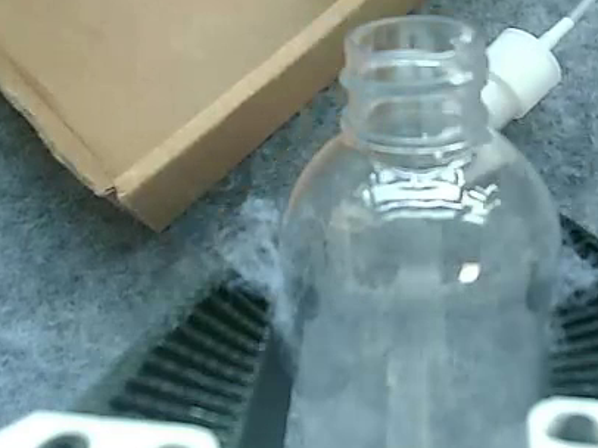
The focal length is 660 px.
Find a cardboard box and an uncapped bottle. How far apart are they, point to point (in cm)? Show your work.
Cardboard box: pixel (184, 67), depth ≈ 21.1 cm
Uncapped bottle: pixel (411, 212), depth ≈ 9.0 cm
Gap across the image ≈ 7.0 cm
Depth gap = 21.1 − 9.0 = 12.1 cm
Distance = √(gap across the image² + depth gap²) = √(7.0² + 12.1²) = 14.0 cm
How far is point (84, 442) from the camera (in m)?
0.075
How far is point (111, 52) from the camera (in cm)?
21.1
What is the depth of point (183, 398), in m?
0.088
